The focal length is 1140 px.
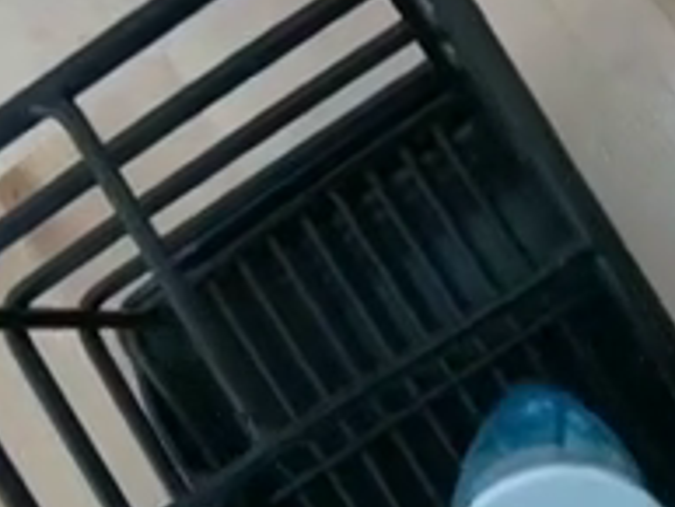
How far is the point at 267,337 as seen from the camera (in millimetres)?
201

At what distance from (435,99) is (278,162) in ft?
0.098

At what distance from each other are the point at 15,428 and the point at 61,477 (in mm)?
14

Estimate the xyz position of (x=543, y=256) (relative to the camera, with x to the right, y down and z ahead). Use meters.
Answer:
(0.035, 0.001, 0.191)

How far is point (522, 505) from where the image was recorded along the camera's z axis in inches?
3.65

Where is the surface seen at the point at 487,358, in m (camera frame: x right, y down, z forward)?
(0.024, 0.017, 0.179)

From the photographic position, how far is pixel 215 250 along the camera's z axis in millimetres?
206

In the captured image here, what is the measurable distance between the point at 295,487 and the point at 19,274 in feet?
0.241

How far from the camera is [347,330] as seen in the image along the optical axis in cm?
19.8

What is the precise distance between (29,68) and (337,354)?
8.4 centimetres

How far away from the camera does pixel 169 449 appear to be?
0.211m

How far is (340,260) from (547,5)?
0.186 feet

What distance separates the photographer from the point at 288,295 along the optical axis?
201 millimetres

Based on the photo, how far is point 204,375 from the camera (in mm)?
207

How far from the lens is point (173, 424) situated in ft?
0.681

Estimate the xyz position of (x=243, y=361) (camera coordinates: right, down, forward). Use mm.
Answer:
(-16, 20, 202)

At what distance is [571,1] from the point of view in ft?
0.650
